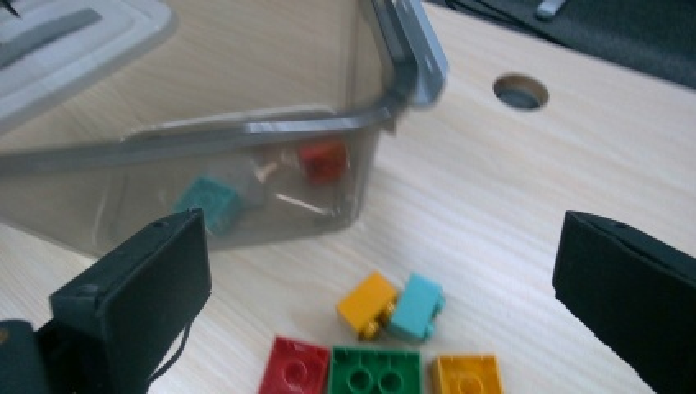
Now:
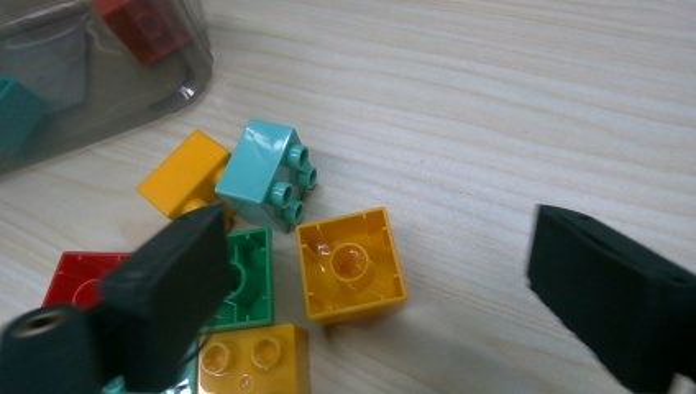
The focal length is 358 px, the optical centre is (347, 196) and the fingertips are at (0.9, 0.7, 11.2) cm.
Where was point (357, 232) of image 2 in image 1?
[476, 368]
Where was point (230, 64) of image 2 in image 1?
[372, 199]
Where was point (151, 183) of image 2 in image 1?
[347, 304]
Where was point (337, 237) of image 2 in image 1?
[463, 368]
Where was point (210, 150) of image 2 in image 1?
[386, 288]
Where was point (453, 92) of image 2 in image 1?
[532, 264]
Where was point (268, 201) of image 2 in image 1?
[425, 334]
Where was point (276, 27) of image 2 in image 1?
[408, 176]
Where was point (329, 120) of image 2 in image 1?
[445, 265]
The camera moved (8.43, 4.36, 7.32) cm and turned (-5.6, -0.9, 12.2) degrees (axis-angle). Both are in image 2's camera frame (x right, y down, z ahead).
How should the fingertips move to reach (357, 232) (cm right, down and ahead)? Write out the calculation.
In image 1: (476, 368)
Lens distortion: small
Corrected for the turn = (476, 368) rotated by (5.6, 0.9, -12.2) degrees = (506, 298)
Shift in x = 506 - 357 = 149 px
Pixels from centre = 506 - 347 = 159 px
Depth = (focal length * move right - pixels from centre * move ahead) / shift = (358 * 8.43 - 159 * 7.32) / 149 = (3017.94 - 1163.88) / 149 = 1854.06 / 149 = 12.4 cm
Right of the camera = (x - centre x) * depth / focal length = (357 - 347) * 12.4 / 358 = 0.3 cm
Down from the camera = (y - centre y) * depth / focal length = (232 - 196) * 12.4 / 358 = 1.2 cm
Offset = (right, down, depth) - fingertips = (0.3, 1.2, 12.4) - (0.9, 0.7, 11.2) = (-0.6, 0.5, 1.2) cm
Between the fingers? maybe
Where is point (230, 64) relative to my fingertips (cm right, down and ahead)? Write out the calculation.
In image 1: (372, 199)
Lens distortion: small
Corrected for the turn = (372, 199) rotated by (5.6, 0.9, -12.2) degrees = (374, 158)
Shift in x = 374 - 230 = 144 px
Pixels from centre = 374 - 347 = 27 px
Depth = (focal length * move right - pixels from centre * move ahead) / shift = (358 * 8.43 - 27 * 7.32) / 144 = (3017.94 - 197.64) / 144 = 2820.3 / 144 = 19.6 cm
Right of the camera = (x - centre x) * depth / focal length = (230 - 347) * 19.6 / 358 = -6.4 cm
Down from the camera = (y - centre y) * depth / focal length = (64 - 196) * 19.6 / 358 = -7.2 cm
Offset = (right, down, depth) - fingertips = (-6.4, -7.2, 19.6) - (0.9, 0.7, 11.2) = (-7.3, -7.9, 8.4) cm
Between the fingers? no
